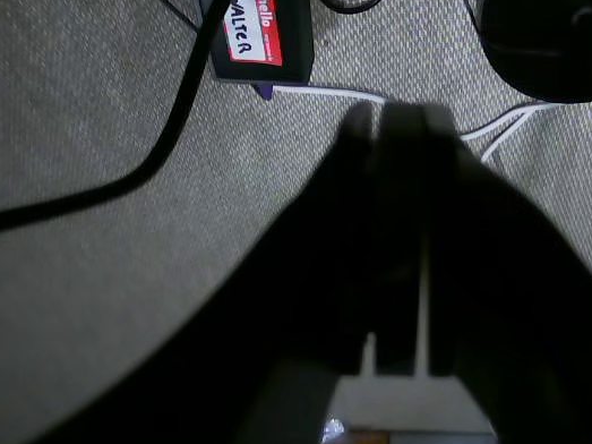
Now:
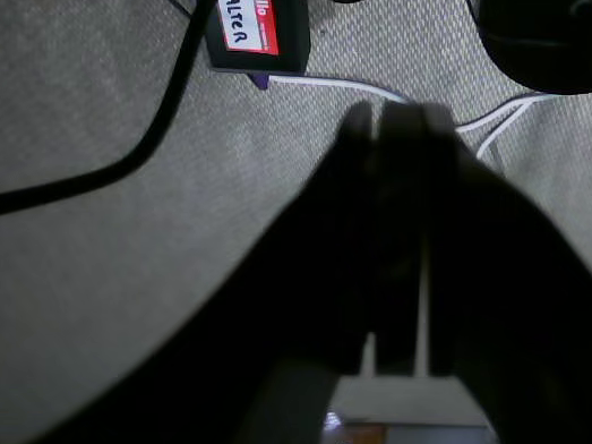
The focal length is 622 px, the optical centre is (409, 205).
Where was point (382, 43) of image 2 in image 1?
[385, 53]
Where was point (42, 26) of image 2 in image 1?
[48, 38]
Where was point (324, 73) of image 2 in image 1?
[327, 82]
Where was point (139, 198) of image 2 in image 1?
[144, 207]
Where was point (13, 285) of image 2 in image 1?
[17, 294]
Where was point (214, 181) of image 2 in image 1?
[218, 190]
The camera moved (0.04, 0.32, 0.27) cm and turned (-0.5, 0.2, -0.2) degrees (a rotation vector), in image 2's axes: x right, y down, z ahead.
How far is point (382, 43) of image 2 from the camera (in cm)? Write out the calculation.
In image 1: (385, 53)
Lens distortion: small
Without the rotation = (385, 53) rotated by (0.5, -0.2, 0.2) degrees = (383, 47)
Parallax in y = 47 - 43 = 4 px, too small to triangulate
Estimated depth ≈ 60.6 cm
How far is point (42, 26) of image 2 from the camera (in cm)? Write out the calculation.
In image 1: (48, 38)
Lens distortion: small
Without the rotation = (48, 38) rotated by (0.5, -0.2, 0.2) degrees = (45, 31)
Parallax in y = 31 - 26 = 5 px, too small to triangulate
Estimated depth ≈ 57.9 cm
